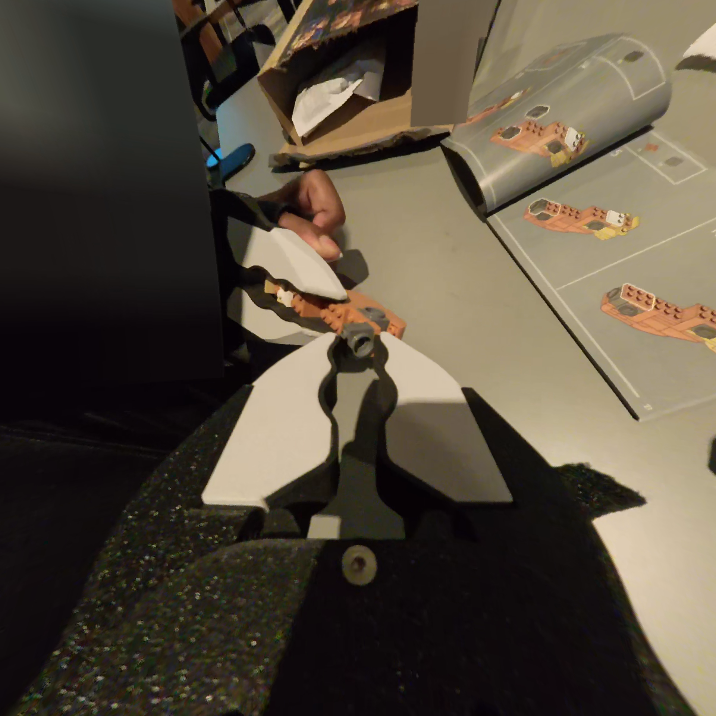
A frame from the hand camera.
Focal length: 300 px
At what distance from the camera does the surface at 0,601 appear?
Roughly 136 millimetres
Estimate how far from the lens the surface at 711,9 is.
Roughly 243 millimetres
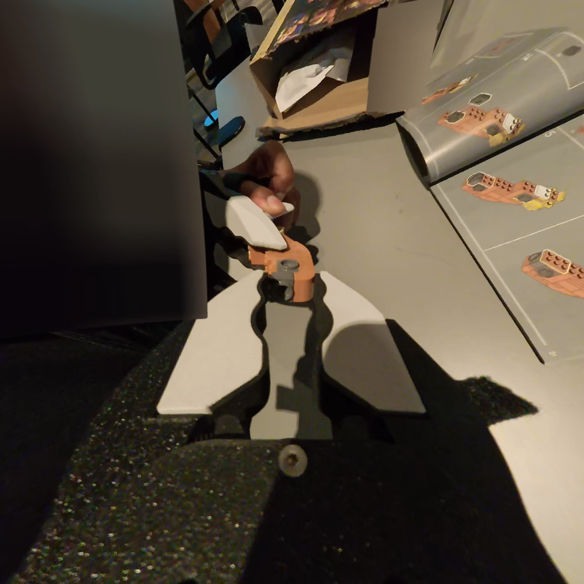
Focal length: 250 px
At what distance from the camera does the surface at 35,398 appear?
Roughly 174 millimetres
Estimate how far from the lens the surface at 367,229 is.
Roughly 274 millimetres
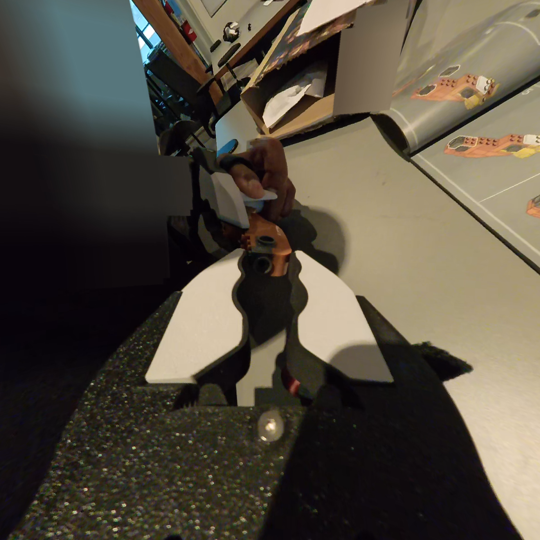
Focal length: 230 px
At what distance from the camera does the surface at 258,483 appear?
Roughly 42 millimetres
Estimate how far from the lens the surface at 325,185 is.
Roughly 299 millimetres
